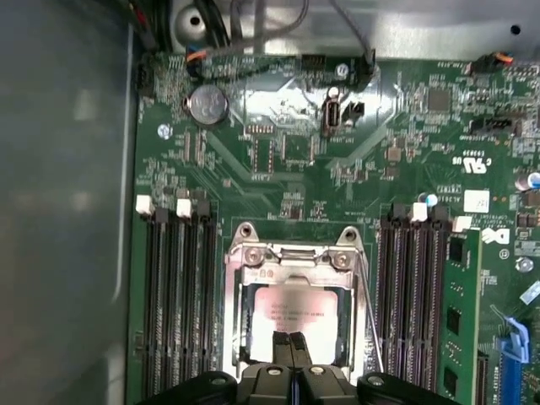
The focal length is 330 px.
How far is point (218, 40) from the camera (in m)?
0.192
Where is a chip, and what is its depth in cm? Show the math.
Pixel: (437, 97)
Endpoints: (428, 100), (450, 100)
Size in the image = 450 - 428 = 22 px
True size: about 1.2 cm
Distance = focal length * true size / size in the image = 330 * 1.2 / 22 = 18.0 cm
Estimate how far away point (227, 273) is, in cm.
17.8
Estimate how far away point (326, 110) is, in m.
0.169
